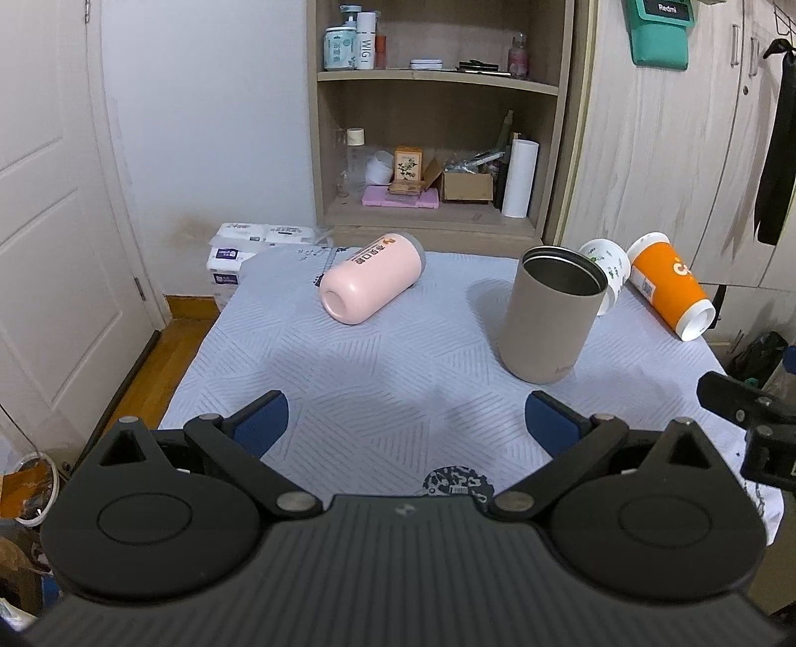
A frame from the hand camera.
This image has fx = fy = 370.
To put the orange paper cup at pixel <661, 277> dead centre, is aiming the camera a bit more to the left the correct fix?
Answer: No
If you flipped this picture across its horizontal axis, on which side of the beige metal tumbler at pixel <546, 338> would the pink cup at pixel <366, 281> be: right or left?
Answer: Left
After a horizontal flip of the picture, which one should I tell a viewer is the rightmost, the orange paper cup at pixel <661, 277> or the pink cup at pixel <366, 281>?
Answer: The pink cup
